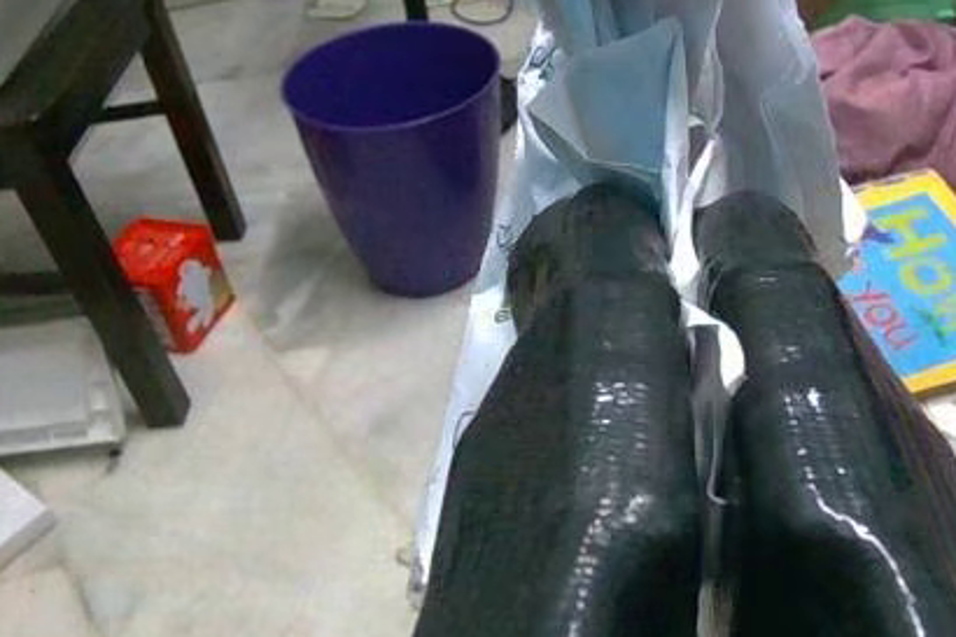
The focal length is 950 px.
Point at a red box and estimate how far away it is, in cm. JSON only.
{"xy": [173, 281], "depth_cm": 111.1}
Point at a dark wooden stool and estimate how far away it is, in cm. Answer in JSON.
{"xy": [43, 115], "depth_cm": 86.2}
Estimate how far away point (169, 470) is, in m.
1.025
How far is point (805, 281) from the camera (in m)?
0.077
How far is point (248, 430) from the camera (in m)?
1.063
